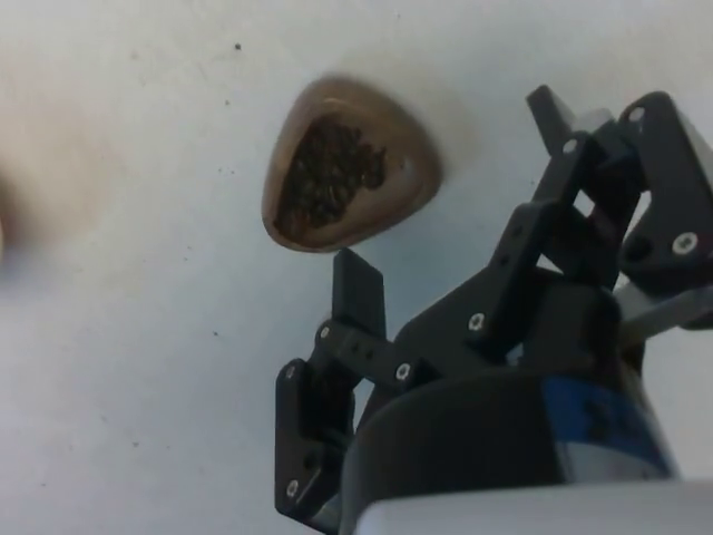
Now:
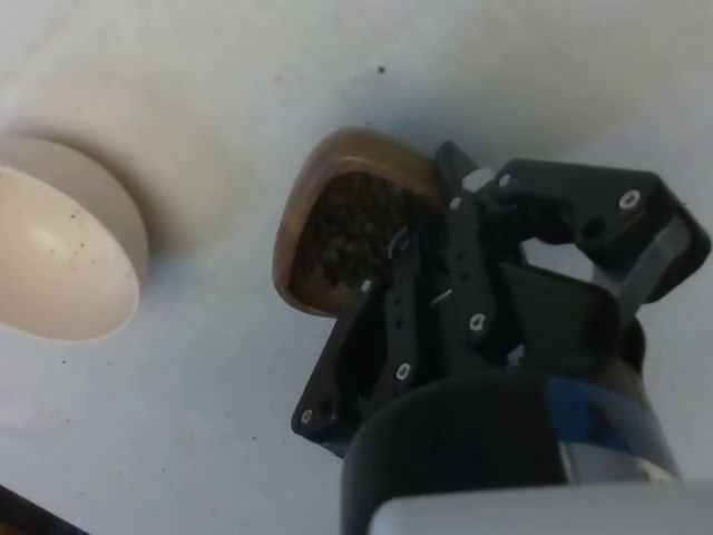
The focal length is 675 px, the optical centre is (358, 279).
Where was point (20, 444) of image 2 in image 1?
out of view
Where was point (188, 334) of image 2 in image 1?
[56, 333]
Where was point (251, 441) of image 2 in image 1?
[131, 448]
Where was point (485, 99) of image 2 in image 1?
[341, 78]
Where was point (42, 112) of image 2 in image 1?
out of view
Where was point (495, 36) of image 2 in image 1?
[345, 13]
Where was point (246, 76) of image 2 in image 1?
[99, 51]
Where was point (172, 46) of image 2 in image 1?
[19, 19]
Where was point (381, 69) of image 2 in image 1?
[237, 46]
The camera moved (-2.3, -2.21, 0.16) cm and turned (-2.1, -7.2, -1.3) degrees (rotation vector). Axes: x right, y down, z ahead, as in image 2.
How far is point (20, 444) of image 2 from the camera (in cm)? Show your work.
Same point in image 1: out of view, so can't triangulate
Estimated depth ≈ 58.4 cm
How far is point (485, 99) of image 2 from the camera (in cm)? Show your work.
Same point in image 1: (341, 78)
Lens distortion: small
Without the rotation = (341, 78) rotated by (2.1, 7.2, 1.3) degrees = (431, 50)
Shift in x = 431 - 485 = -54 px
Pixels from centre = 431 - 358 = 73 px
Depth = (focal length × move right - pixels from centre × move ahead) / shift = (675 × (-2.3) - 73 × 0.16) / (-54) = (-1552.5 - 11.68) / (-54) = -1564.18 / (-54) = 29.0 cm
